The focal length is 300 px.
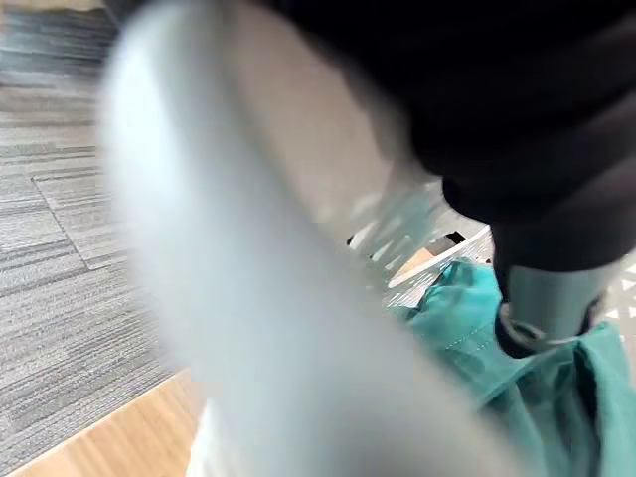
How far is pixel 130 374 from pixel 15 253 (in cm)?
34.0

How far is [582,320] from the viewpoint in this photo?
0.066 metres

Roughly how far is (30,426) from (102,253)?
0.338m

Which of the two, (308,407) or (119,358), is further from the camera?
(119,358)

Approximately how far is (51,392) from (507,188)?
27.05 inches

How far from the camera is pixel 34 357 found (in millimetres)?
499

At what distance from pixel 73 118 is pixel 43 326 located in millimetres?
647

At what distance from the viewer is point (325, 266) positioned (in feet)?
0.181

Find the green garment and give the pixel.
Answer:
(467, 329)

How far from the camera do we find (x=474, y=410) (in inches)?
4.34

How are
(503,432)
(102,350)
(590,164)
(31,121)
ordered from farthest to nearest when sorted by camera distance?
1. (31,121)
2. (102,350)
3. (503,432)
4. (590,164)

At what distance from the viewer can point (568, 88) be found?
0.159 ft

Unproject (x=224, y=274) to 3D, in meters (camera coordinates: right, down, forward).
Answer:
(-0.018, 0.005, 0.052)

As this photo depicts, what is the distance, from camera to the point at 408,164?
0.182 feet

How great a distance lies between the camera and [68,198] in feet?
2.329

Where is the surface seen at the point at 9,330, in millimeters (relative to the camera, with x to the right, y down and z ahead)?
(-542, 142, 506)

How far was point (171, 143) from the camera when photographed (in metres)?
0.046

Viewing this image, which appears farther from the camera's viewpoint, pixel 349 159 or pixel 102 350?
pixel 102 350
